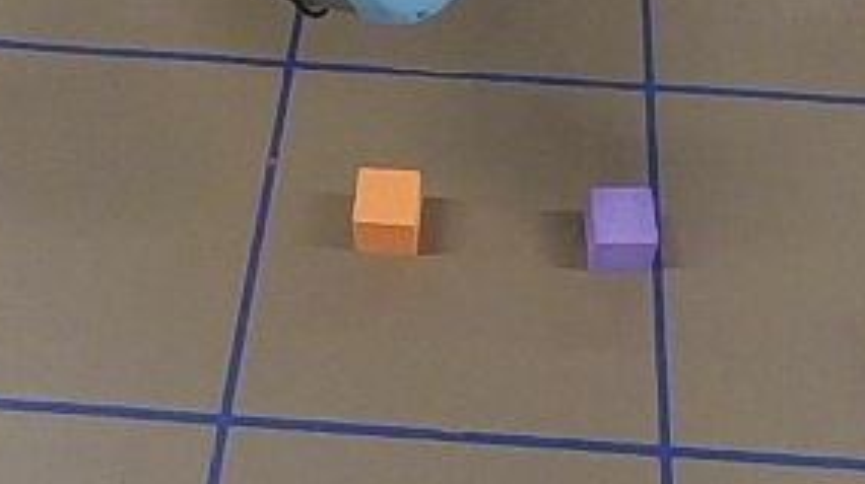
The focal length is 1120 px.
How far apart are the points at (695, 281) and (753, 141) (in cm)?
18.4
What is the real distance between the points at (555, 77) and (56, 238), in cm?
54.9
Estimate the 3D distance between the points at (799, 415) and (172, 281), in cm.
60.3
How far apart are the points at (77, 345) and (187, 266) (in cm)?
12.4
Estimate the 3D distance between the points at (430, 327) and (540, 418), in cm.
13.2
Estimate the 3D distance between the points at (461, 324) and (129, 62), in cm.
48.2
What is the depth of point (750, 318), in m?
1.076
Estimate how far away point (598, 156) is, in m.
1.183
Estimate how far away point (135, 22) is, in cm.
127.8
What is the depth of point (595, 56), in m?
1.258
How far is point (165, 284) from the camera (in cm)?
109.4
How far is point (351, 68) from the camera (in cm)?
124.5
